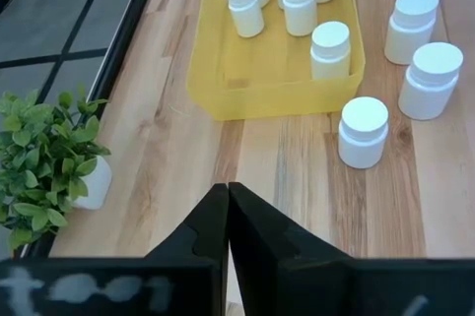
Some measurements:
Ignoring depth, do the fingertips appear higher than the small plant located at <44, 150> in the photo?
No.

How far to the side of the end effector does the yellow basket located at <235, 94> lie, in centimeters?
Roughly 2.6 centimeters to the right for the yellow basket located at <235, 94>.

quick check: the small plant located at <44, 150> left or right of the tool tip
It's left for the small plant located at <44, 150>.

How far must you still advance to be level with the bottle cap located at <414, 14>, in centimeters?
22.9 centimeters or so.

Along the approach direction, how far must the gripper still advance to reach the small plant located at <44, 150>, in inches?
About 7.9 inches along the axis.

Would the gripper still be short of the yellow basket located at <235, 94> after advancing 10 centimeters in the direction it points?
Yes

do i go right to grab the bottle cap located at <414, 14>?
Yes

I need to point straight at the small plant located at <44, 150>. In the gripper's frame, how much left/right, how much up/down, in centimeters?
Aligning the claw with the small plant located at <44, 150> in the gripper's own frame takes 16.8 centimeters to the left and 6.1 centimeters down.

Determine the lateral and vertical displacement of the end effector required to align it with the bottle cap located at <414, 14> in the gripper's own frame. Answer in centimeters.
In gripper coordinates, pointing the fingers straight at the bottle cap located at <414, 14> calls for a shift of 19.2 centimeters to the right and 6.7 centimeters up.

